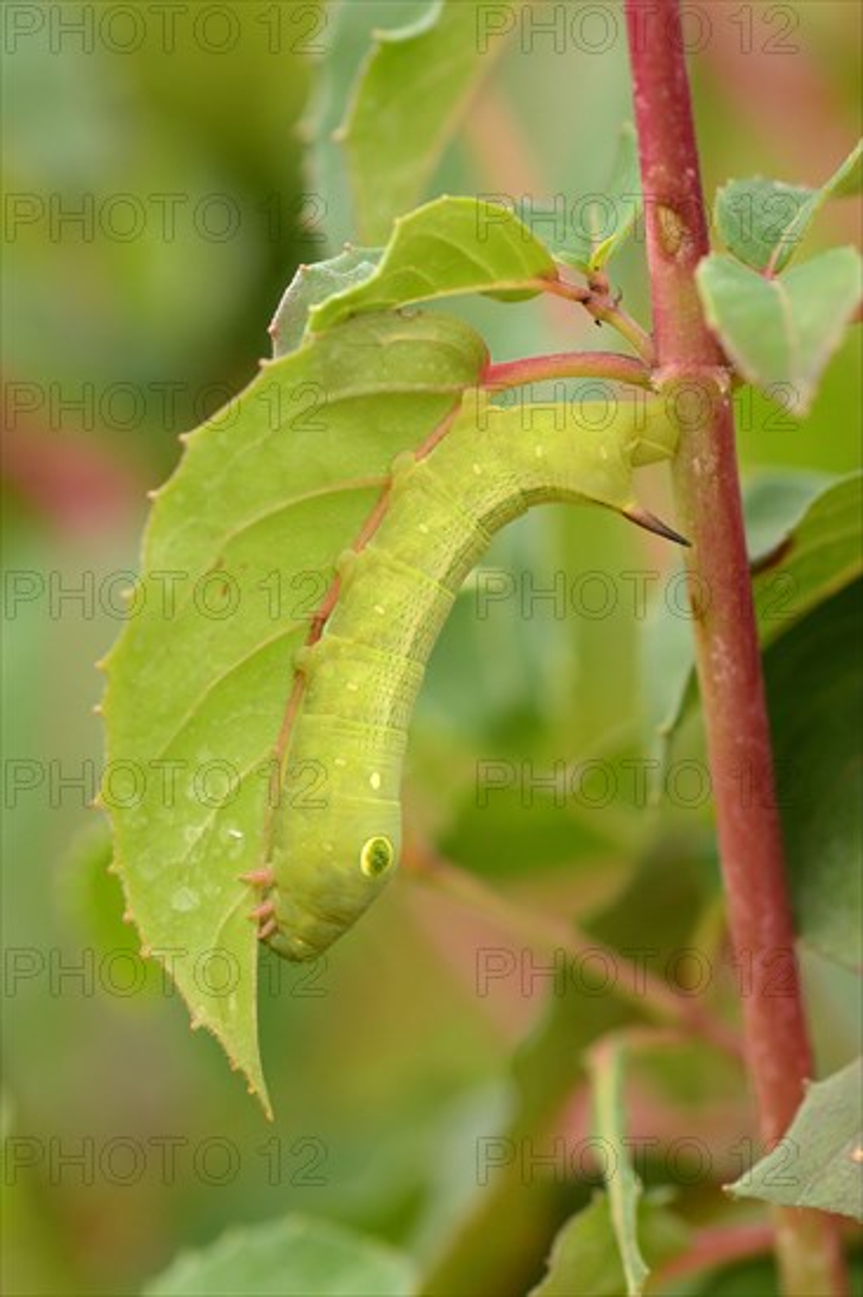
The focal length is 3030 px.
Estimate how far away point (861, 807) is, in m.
0.325
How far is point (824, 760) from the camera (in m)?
0.333
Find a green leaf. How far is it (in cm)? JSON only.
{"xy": [251, 635], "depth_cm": 28.3}
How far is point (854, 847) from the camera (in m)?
0.322
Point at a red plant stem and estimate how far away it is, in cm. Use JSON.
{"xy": [567, 369], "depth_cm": 28.1}
